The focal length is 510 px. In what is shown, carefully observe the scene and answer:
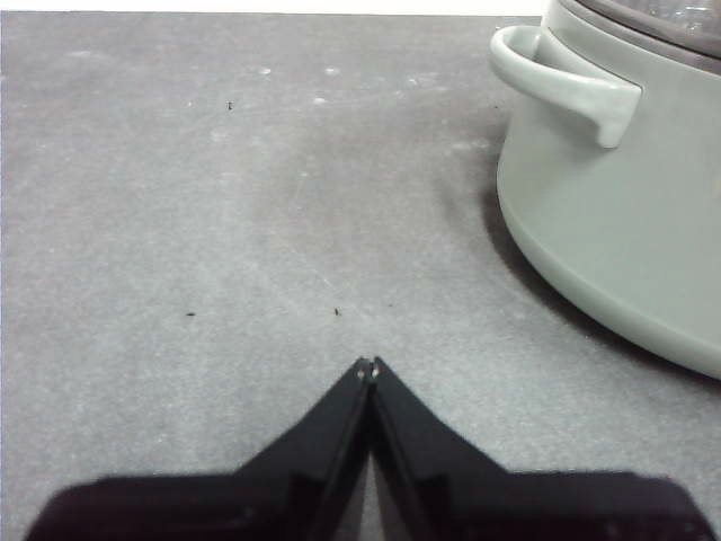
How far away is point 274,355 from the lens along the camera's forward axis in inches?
9.41

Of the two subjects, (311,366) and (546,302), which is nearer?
(311,366)

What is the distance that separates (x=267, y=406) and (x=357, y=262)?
10.4 centimetres

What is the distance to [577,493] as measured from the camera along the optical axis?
5.4cm

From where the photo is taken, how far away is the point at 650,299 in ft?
0.698

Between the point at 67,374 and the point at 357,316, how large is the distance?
133 millimetres

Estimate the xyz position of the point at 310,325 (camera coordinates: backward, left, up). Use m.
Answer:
(-0.254, 0.029, -0.027)

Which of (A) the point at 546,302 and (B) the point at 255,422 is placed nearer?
(B) the point at 255,422

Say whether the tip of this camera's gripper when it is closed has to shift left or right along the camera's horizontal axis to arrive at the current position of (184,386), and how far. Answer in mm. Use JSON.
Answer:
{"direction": "left", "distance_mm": 81}

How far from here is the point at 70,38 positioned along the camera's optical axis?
54.3cm

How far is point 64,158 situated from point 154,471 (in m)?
0.262

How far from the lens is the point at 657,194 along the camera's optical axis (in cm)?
19.3

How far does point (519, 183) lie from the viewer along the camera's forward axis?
0.864ft

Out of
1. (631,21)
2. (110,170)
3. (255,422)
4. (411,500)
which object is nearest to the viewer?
(411,500)

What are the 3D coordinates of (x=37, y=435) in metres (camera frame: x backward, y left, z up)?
(-0.204, 0.132, -0.065)

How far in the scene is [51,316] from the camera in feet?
0.822

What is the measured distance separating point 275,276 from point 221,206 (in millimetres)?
78

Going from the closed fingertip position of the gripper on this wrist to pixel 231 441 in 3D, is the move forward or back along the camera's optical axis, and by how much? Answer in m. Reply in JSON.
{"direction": "forward", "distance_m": 0.073}

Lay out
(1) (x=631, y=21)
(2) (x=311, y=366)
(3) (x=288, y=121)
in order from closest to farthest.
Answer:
(1) (x=631, y=21) < (2) (x=311, y=366) < (3) (x=288, y=121)

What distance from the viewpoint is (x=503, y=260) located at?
0.983 ft

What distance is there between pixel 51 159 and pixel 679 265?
384 mm

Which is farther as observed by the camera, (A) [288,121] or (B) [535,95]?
(A) [288,121]

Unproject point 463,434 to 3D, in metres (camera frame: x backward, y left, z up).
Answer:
(-0.213, -0.039, -0.068)

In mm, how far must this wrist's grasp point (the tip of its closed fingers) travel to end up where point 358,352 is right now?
111

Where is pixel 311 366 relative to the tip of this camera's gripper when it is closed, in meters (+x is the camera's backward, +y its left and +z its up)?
(-0.102, 0.026, -0.017)

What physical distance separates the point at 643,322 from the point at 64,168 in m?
0.362

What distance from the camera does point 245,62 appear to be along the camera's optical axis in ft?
1.689
